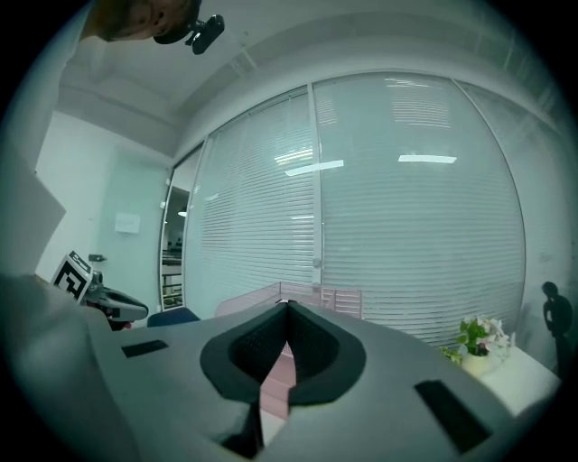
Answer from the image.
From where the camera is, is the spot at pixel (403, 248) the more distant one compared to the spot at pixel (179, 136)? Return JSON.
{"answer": false}
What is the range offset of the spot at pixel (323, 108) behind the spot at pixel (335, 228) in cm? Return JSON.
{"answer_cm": 13.2}
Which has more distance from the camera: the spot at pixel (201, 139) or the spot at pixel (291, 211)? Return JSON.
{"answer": "spot at pixel (201, 139)"}
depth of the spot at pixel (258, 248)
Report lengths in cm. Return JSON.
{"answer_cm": 69.1}
